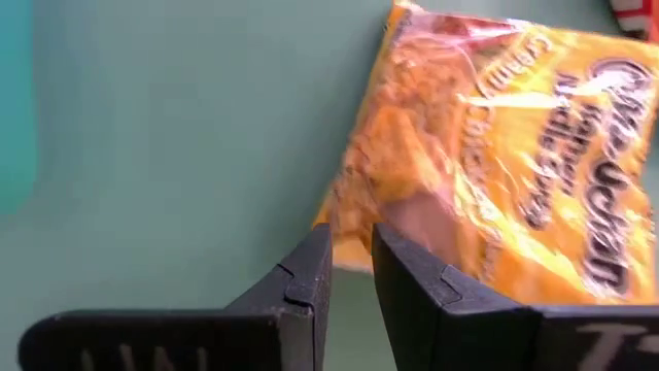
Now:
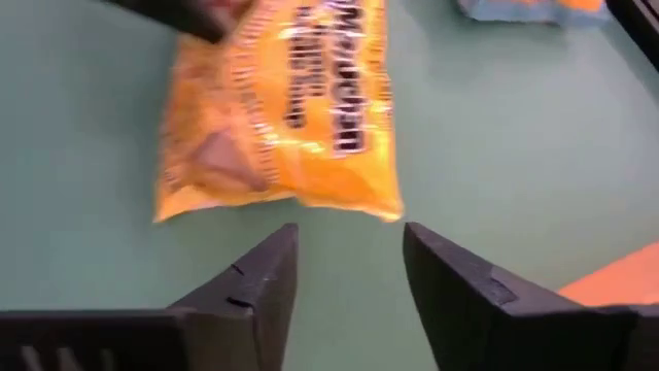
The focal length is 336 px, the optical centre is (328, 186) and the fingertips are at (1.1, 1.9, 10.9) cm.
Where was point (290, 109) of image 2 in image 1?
[529, 199]
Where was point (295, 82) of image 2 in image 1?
[544, 167]
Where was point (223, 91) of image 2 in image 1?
[446, 140]
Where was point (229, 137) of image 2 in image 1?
[441, 205]
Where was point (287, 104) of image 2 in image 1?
[525, 190]
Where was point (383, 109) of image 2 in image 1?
[646, 242]
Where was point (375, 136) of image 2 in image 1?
[639, 279]
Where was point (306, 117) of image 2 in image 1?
[550, 219]
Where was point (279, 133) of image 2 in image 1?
[509, 225]
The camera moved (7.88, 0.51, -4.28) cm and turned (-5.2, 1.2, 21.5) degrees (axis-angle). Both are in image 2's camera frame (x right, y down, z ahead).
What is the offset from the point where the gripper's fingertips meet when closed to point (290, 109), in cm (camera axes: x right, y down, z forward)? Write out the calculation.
Same point in image 1: (529, 199)
Lens distortion: small
Corrected for the turn = (529, 199) rotated by (5.2, -1.2, -21.5) degrees = (507, 96)
Shift in x = 507 - 290 = 217 px
Pixels from centre = 507 - 328 = 179 px
Depth = (focal length * move right - pixels from centre * move ahead) / shift = (336 * 7.88 - 179 * (-4.28)) / 217 = (2647.68 - (-766.12)) / 217 = 3413.8 / 217 = 15.7 cm
Right of the camera = (x - centre x) * depth / focal length = (290 - 328) * 15.7 / 336 = -1.8 cm
Down from the camera = (y - centre y) * depth / focal length = (109 - 186) * 15.7 / 336 = -3.6 cm
From the fingertips = (right, down, depth) - fingertips = (-1.8, -3.6, 15.7) - (1.1, 1.9, 10.9) = (-2.9, -5.5, 4.8) cm
Between the fingers? no
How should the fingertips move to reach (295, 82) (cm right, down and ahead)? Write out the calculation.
Same point in image 1: (544, 167)
Lens distortion: small
Corrected for the turn = (544, 167) rotated by (5.2, -1.2, -21.5) degrees = (511, 60)
Shift in x = 511 - 295 = 216 px
Pixels from centre = 511 - 328 = 183 px
Depth = (focal length * move right - pixels from centre * move ahead) / shift = (336 * 7.88 - 183 * (-4.28)) / 216 = (2647.68 - (-783.24)) / 216 = 3430.92 / 216 = 15.9 cm
Right of the camera = (x - centre x) * depth / focal length = (295 - 328) * 15.9 / 336 = -1.6 cm
Down from the camera = (y - centre y) * depth / focal length = (82 - 186) * 15.9 / 336 = -4.9 cm
From the fingertips = (right, down, depth) - fingertips = (-1.6, -4.9, 15.9) - (1.1, 1.9, 10.9) = (-2.7, -6.8, 5.0) cm
Between the fingers? no
